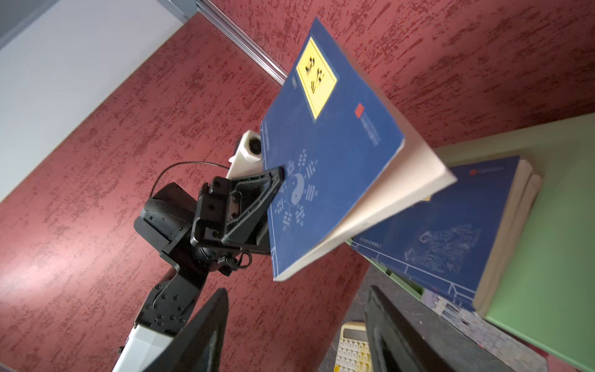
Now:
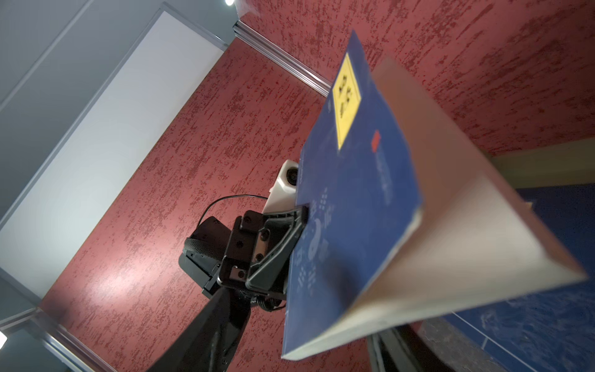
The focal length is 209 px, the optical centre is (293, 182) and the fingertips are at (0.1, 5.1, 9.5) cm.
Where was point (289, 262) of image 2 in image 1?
[267, 214]
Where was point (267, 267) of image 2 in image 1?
[246, 222]
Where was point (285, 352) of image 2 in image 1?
[277, 274]
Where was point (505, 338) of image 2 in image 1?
[419, 262]
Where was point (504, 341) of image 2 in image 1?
[418, 264]
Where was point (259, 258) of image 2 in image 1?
[234, 216]
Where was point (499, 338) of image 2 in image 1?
[415, 263]
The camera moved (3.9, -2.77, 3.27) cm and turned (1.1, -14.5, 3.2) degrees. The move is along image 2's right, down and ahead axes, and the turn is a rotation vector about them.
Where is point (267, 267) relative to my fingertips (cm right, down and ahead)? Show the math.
In image 1: (246, 222)
Lens distortion: small
Corrected for the turn = (246, 222) rotated by (-1.1, 14.5, -3.2) degrees = (302, 226)
Shift in y = 226 - 267 = -41 px
Pixels from centre = 226 - 182 = 44 px
Depth = (focal length × move down - pixels from centre × move ahead) / shift = (209 × (-2.77) - 44 × 3.27) / (-41) = (-578.93 - 143.88) / (-41) = -722.81 / (-41) = 17.6 cm
Right of the camera ≈ -2.2 cm
Down from the camera ≈ 6.7 cm
Offset = (right, down, depth) - fingertips = (-2.2, 6.7, 17.6) - (0.1, 5.1, 9.5) = (-2.3, 1.6, 8.1) cm
Between the fingers? no
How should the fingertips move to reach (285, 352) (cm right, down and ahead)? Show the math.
In image 1: (277, 274)
Lens distortion: small
Corrected for the turn = (277, 274) rotated by (-1.1, 14.5, -3.2) degrees = (336, 280)
Shift in y = 280 - 352 = -72 px
Pixels from centre = 280 - 182 = 98 px
Depth = (focal length × move down - pixels from centre × move ahead) / shift = (209 × (-2.77) - 98 × 3.27) / (-72) = (-578.93 - 320.46) / (-72) = -899.39 / (-72) = 12.5 cm
Right of the camera ≈ -0.5 cm
Down from the camera ≈ 9.5 cm
Offset = (right, down, depth) - fingertips = (-0.5, 9.5, 12.5) - (0.1, 5.1, 9.5) = (-0.6, 4.4, 3.0) cm
Between the fingers? no
